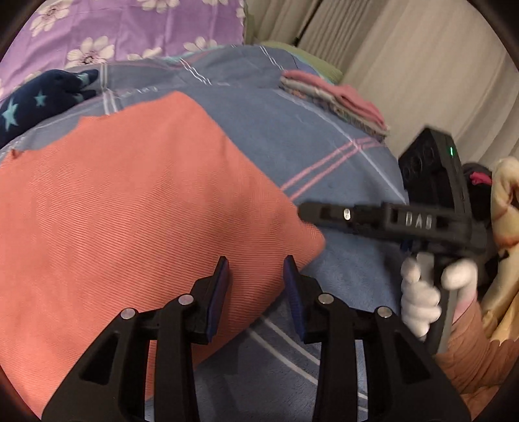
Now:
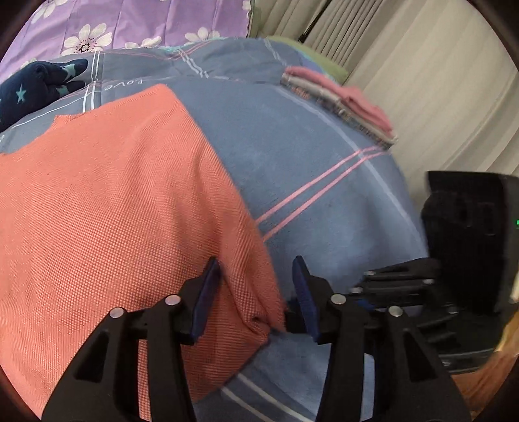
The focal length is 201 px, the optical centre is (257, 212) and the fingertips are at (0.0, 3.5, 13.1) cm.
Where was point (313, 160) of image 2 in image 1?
[314, 150]
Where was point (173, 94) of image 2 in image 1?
[191, 99]
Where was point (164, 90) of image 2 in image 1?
[182, 95]
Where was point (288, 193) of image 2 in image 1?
[292, 175]
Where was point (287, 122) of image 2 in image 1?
[289, 120]
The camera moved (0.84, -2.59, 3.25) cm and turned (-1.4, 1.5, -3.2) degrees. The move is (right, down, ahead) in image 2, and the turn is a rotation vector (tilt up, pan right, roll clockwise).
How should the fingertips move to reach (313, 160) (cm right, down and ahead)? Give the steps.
Match in image 1: (314, 150)
Lens distortion: too large to triangulate
Estimated depth ≈ 22.3 cm
Right of the camera ≈ 6.5 cm
Down from the camera ≈ -6.0 cm
Offset = (right, down, depth) - fingertips = (6.5, -6.0, 22.3) - (0.0, 3.5, 13.1) = (6.5, -9.5, 9.2) cm
If I closed now, would that point be between the fingertips? no
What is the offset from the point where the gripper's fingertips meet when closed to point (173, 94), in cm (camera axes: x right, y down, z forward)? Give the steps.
Match in image 1: (191, 99)
Lens distortion: too large to triangulate
Estimated depth ≈ 17.8 cm
Right of the camera ≈ -9.3 cm
Down from the camera ≈ -12.9 cm
Offset = (right, down, depth) - fingertips = (-9.3, -12.9, 17.8) - (0.0, 3.5, 13.1) = (-9.3, -16.4, 4.7) cm
If I closed now, would that point be between the fingertips? no
